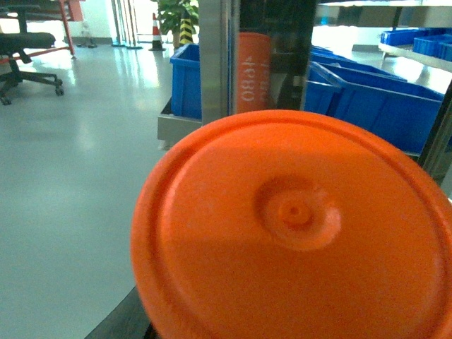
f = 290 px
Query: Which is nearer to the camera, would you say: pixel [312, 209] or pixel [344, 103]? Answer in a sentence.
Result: Of pixel [312, 209] and pixel [344, 103], the lower depth value goes to pixel [312, 209].
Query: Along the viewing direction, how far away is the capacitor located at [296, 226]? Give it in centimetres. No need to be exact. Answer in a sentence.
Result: The z-distance from the camera to the capacitor located at [296, 226] is 7 cm.
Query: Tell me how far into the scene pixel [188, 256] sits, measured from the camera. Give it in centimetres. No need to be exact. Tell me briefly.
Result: Pixel [188, 256] lies at roughly 7 cm from the camera.
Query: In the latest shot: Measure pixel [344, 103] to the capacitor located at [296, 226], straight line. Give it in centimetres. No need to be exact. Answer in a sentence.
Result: Between pixel [344, 103] and the capacitor located at [296, 226], the distance is 85 cm.
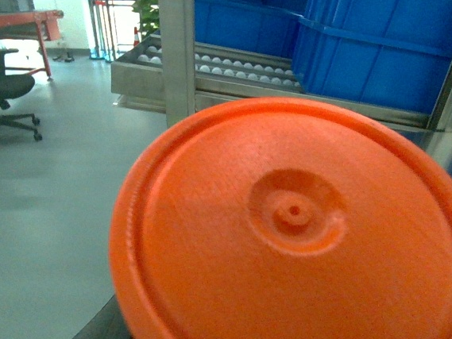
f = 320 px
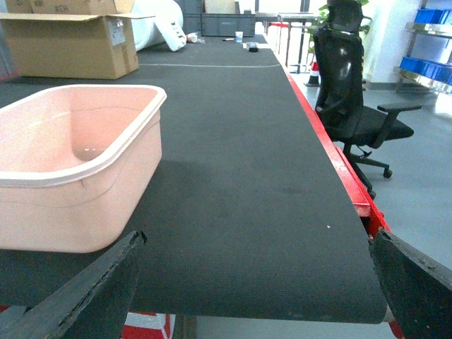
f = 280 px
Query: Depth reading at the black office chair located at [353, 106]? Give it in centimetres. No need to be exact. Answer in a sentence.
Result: The distance from the camera to the black office chair located at [353, 106] is 162 cm.
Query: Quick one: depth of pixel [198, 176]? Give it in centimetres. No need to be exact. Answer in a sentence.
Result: Relative to the camera, pixel [198, 176] sits at a depth of 55 cm.
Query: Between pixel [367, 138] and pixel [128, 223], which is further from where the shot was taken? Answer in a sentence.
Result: Of pixel [128, 223] and pixel [367, 138], the camera is farther from pixel [367, 138].
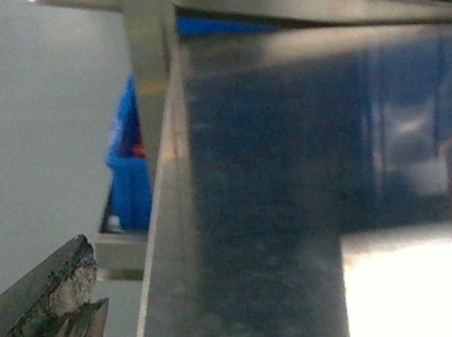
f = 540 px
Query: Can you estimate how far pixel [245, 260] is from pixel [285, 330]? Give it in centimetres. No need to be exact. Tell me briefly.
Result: The 3D distance between pixel [285, 330] and pixel [245, 260] comes to 6 cm.
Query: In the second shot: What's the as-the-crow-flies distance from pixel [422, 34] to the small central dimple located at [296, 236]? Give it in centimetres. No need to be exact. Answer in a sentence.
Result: Measured in 3D, the distance from pixel [422, 34] to the small central dimple located at [296, 236] is 85 cm.
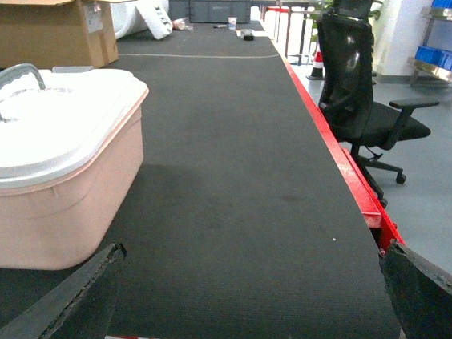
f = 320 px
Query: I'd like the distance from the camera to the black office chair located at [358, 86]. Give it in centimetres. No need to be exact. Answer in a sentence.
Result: The black office chair located at [358, 86] sits 159 cm from the camera.
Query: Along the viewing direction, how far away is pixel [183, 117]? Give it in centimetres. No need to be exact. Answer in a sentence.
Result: Relative to the camera, pixel [183, 117] sits at a depth of 83 cm.
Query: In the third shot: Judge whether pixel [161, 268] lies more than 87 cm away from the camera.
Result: No
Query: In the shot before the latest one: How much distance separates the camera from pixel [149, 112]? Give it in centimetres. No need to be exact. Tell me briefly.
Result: Pixel [149, 112] appears at a camera distance of 79 cm.
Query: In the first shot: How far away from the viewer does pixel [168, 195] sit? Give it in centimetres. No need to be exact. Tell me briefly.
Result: The camera's distance to pixel [168, 195] comes out to 8 cm.
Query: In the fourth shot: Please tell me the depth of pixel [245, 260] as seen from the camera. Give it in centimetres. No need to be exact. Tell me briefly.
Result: The depth at pixel [245, 260] is 38 cm.
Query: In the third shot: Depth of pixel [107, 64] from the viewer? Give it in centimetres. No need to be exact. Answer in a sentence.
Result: Seen from the camera, pixel [107, 64] lies at a depth of 119 cm.
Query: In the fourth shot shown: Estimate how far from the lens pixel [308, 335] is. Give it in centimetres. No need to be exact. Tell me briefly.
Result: The z-distance from the camera to pixel [308, 335] is 32 cm.
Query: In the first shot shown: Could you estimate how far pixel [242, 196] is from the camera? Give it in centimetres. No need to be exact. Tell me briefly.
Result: Looking through the camera, pixel [242, 196] is about 8 cm away.
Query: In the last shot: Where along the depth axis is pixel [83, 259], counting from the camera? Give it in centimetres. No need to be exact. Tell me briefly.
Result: From the lens, pixel [83, 259] is about 36 cm away.
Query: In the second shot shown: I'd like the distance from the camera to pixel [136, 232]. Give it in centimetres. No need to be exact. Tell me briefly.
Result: Looking through the camera, pixel [136, 232] is about 7 cm away.
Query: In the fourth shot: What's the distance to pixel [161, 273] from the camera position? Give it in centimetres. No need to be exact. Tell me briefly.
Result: From the lens, pixel [161, 273] is about 37 cm away.
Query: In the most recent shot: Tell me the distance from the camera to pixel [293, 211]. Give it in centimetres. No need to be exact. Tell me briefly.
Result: The distance from the camera to pixel [293, 211] is 48 cm.
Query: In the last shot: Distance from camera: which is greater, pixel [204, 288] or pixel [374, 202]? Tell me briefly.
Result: For pixel [204, 288] versus pixel [374, 202], the deeper object is pixel [374, 202].
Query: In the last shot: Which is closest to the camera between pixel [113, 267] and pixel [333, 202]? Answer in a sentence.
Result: Out of pixel [113, 267] and pixel [333, 202], closest to the camera is pixel [113, 267].
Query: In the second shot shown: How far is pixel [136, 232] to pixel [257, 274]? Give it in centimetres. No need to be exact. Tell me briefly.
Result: The distance of pixel [136, 232] from pixel [257, 274] is about 3 cm.
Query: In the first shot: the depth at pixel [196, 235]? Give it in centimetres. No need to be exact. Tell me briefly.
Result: The range from the camera to pixel [196, 235] is 7 cm.
